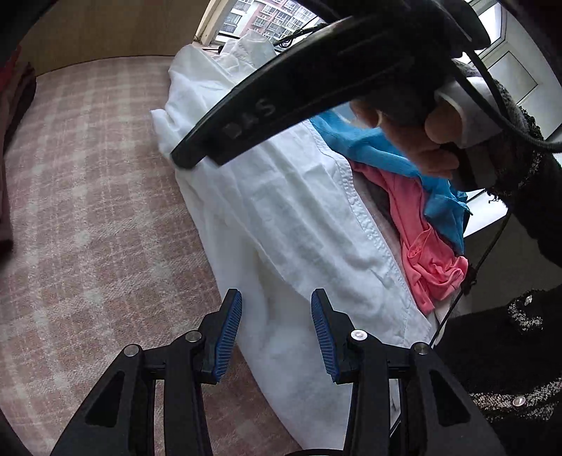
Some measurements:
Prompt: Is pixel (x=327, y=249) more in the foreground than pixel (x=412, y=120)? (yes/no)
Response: no

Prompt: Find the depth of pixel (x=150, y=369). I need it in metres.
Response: 0.061

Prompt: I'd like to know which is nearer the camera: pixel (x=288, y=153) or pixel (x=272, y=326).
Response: pixel (x=272, y=326)

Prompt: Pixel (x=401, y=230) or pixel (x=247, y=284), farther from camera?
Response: pixel (x=401, y=230)

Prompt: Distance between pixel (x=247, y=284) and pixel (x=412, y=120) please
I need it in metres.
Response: 0.139

